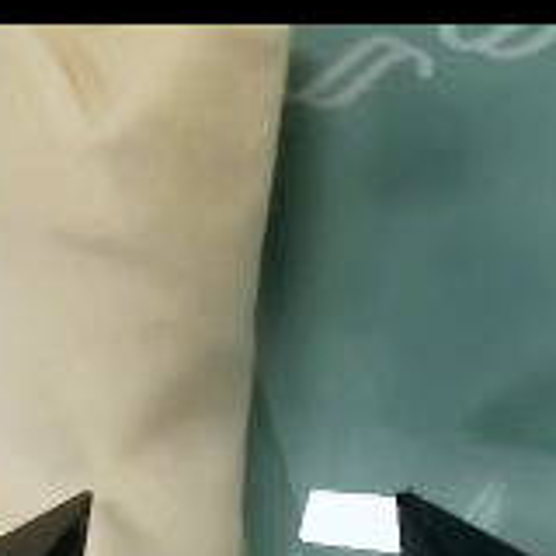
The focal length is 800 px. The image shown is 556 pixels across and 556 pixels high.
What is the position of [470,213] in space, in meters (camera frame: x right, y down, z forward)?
(0.035, -0.011, 0.149)

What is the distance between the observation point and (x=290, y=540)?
205 millimetres

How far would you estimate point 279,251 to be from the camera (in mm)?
175

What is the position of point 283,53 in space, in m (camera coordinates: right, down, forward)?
(0.001, -0.042, 0.155)

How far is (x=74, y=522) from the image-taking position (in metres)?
0.169

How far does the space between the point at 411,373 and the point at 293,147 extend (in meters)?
0.052

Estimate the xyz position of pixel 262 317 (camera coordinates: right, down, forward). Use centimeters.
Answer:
(-0.4, 0.9, 18.5)

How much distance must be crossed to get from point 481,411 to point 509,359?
0.045 feet

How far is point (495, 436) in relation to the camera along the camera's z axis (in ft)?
0.526

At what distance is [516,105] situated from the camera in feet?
0.453

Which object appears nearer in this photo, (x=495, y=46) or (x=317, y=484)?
(x=495, y=46)

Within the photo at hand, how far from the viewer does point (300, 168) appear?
0.165 m

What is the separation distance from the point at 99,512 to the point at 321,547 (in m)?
0.062

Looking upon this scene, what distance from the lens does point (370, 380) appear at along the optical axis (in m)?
0.173

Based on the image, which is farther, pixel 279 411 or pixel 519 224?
pixel 279 411

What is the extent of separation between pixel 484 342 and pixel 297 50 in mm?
66

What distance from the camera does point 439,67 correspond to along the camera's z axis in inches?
5.64

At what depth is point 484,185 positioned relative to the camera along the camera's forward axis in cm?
14.5

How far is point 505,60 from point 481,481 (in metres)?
0.083

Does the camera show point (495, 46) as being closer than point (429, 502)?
Yes
